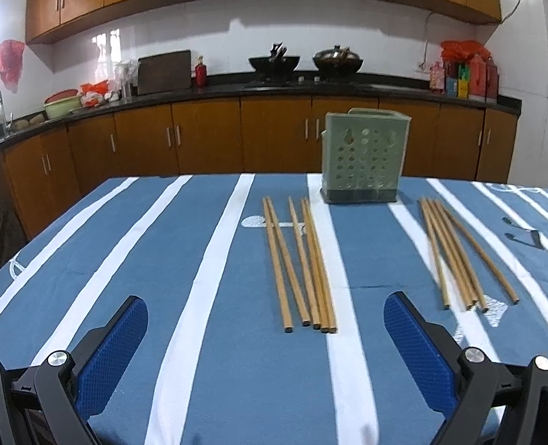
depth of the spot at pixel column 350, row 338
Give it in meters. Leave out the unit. 0.225
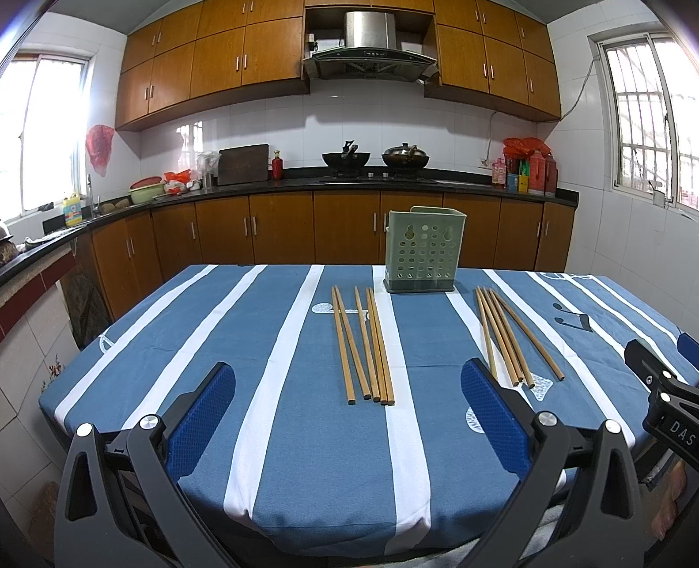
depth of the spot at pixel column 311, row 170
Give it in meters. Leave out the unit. 1.960
